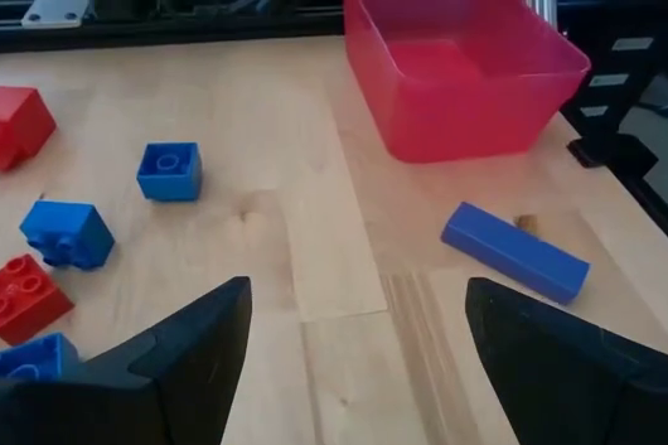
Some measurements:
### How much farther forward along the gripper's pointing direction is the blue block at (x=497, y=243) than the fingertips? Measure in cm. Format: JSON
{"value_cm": 11.4}

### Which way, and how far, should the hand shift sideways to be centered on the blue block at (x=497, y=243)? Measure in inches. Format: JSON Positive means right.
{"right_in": 3.5}

